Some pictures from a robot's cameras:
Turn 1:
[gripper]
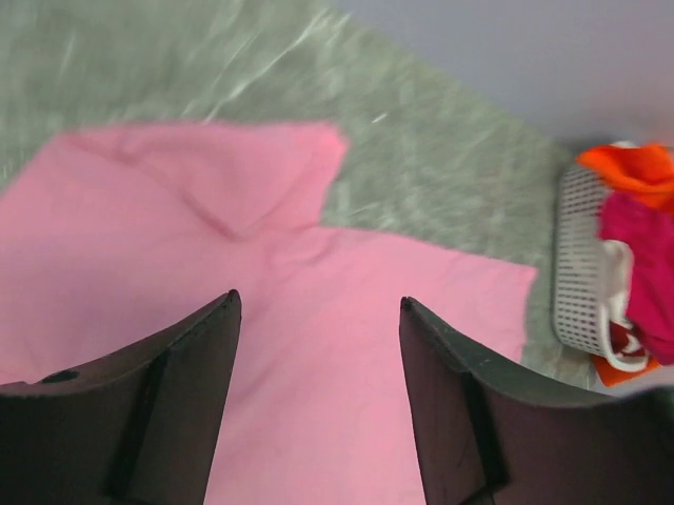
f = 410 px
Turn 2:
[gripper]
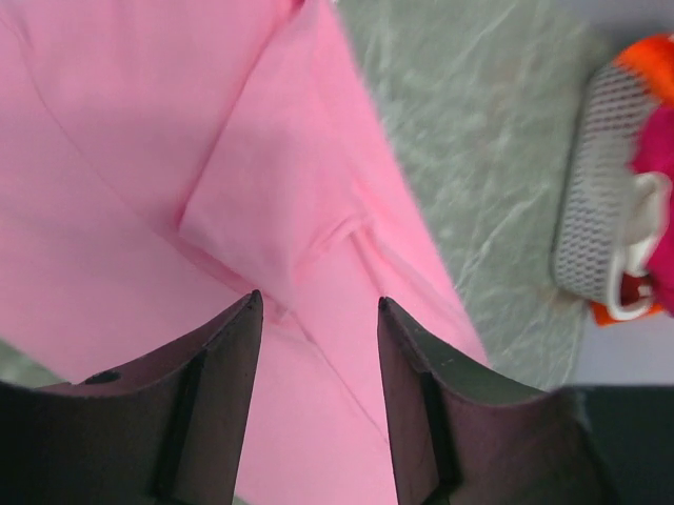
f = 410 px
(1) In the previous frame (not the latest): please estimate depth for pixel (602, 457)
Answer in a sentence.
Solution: The distance between the lens and pixel (602, 457) is 1.7 inches.
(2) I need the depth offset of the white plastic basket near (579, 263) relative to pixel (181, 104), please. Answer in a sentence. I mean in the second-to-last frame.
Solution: The white plastic basket near (579, 263) is more remote from the camera than pixel (181, 104) by 12.5 inches.
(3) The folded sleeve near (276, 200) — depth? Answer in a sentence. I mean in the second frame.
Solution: The folded sleeve near (276, 200) has a depth from the camera of 10.5 inches.
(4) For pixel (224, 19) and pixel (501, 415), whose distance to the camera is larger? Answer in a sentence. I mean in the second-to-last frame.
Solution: Between pixel (224, 19) and pixel (501, 415), the object deeper in the scene is pixel (224, 19).
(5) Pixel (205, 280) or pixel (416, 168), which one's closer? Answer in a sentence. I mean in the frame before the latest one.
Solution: Of the two, pixel (416, 168) and pixel (205, 280), the one nearest the camera is pixel (205, 280).
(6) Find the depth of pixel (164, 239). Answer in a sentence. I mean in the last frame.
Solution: Pixel (164, 239) is at a depth of 8.8 inches.
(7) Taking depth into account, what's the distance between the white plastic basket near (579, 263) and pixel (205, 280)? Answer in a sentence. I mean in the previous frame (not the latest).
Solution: A straight line from the white plastic basket near (579, 263) to pixel (205, 280) would be 22.2 inches long.
